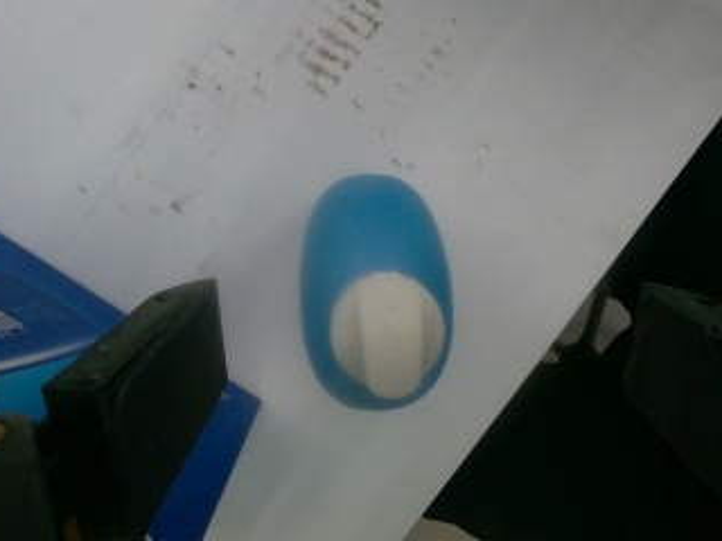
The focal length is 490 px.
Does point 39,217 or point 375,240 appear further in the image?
point 39,217

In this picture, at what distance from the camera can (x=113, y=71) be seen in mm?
306

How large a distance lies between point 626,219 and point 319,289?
0.892ft

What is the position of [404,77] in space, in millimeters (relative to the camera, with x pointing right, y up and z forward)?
(29, 125, 317)

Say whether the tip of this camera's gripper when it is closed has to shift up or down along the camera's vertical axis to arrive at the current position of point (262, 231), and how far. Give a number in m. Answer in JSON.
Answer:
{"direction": "up", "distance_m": 0.033}

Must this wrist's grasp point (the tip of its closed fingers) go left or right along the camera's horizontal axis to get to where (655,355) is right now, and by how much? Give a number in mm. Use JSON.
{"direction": "right", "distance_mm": 41}

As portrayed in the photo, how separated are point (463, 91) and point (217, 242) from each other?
0.619ft

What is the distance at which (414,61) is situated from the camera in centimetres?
31.6

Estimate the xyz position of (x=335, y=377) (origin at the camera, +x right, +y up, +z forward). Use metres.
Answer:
(-0.008, -0.034, 0.155)

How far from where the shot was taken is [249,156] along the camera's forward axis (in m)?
0.315

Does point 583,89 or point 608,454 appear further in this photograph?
point 608,454

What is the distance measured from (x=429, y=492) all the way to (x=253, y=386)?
0.479 feet

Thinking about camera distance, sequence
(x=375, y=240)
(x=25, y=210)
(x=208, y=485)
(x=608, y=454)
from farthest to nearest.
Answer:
(x=608, y=454) → (x=25, y=210) → (x=208, y=485) → (x=375, y=240)

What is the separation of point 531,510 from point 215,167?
37.8 cm

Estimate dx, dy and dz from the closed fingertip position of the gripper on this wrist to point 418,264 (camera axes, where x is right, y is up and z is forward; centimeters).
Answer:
(0.5, 0.9, 4.1)

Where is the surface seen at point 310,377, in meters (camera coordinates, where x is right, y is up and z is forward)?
(-0.034, -0.072, 0.332)

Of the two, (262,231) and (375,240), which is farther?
(262,231)

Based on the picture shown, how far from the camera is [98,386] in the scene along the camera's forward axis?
0.204 feet

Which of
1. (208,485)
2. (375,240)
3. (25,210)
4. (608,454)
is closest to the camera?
(375,240)

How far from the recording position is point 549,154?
32.8cm

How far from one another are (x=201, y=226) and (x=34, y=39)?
149mm

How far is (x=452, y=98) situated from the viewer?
0.320m

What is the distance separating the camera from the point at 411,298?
0.135 metres

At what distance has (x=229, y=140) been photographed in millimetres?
314

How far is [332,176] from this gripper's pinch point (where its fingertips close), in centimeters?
22.0

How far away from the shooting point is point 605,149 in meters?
0.330

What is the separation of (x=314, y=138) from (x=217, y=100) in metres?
0.065
